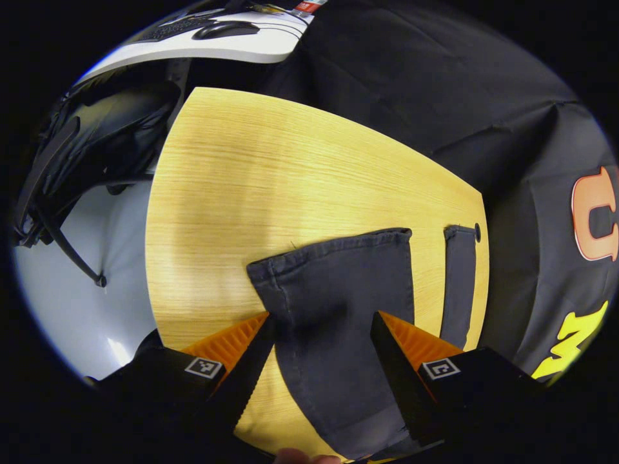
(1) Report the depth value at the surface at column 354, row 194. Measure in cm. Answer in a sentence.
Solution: Looking through the camera, the surface at column 354, row 194 is about 19.0 centimetres away.
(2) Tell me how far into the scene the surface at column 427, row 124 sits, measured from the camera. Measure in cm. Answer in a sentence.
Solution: The camera sees the surface at column 427, row 124 at a depth of 48.6 centimetres.
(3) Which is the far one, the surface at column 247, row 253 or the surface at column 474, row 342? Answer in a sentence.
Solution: Comparing the surface at column 474, row 342 and the surface at column 247, row 253, the more distant object is the surface at column 474, row 342.
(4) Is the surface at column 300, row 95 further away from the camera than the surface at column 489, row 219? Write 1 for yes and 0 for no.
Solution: 1
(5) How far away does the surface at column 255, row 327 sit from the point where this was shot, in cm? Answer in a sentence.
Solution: As far as I can tell, the surface at column 255, row 327 is 11.4 centimetres from the camera.
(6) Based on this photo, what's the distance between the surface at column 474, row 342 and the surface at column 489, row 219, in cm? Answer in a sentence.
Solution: The distance separating the surface at column 474, row 342 and the surface at column 489, row 219 is roughly 44.6 centimetres.
